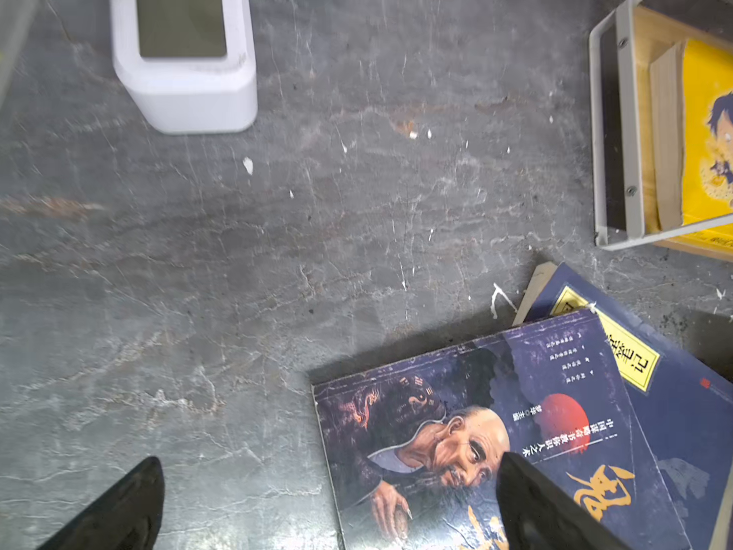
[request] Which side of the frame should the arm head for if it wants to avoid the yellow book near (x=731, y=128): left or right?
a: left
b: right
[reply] a
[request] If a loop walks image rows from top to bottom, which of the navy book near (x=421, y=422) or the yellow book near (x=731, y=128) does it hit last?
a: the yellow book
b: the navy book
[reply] b
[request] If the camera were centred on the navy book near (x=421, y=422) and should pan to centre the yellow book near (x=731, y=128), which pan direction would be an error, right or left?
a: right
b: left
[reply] b
